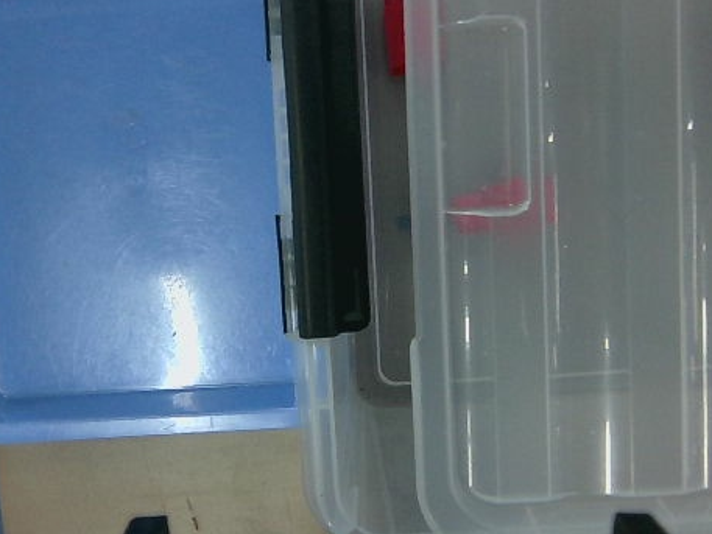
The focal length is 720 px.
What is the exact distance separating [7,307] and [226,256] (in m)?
0.153

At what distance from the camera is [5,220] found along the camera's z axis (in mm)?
479

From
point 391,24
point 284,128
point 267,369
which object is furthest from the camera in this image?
point 267,369

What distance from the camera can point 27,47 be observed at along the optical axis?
469 millimetres

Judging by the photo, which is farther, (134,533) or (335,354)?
(335,354)

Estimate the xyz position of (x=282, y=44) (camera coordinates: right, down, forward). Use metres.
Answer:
(-0.032, -0.097, 0.311)

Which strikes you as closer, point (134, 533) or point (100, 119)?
point (134, 533)

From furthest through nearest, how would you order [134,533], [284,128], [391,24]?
[391,24]
[284,128]
[134,533]

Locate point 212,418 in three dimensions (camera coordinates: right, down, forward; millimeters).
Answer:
(-94, 99, 471)

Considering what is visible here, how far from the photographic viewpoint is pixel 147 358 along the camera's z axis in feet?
1.609

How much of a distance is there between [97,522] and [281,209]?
0.996ft

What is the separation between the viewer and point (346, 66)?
1.044ft

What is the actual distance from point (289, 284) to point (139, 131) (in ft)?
0.696

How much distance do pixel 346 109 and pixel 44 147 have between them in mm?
257

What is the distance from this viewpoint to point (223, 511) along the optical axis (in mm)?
501

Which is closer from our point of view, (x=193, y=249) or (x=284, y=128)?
(x=284, y=128)

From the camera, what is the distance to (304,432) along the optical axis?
1.098 ft

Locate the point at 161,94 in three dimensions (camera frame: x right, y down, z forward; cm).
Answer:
(-12.9, -11.5, 47.5)

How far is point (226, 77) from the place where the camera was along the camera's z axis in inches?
18.74

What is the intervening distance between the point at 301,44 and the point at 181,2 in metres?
0.202

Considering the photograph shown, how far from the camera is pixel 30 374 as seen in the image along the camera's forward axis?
0.489 m

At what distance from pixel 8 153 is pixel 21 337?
0.407 feet

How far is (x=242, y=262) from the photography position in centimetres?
48.7
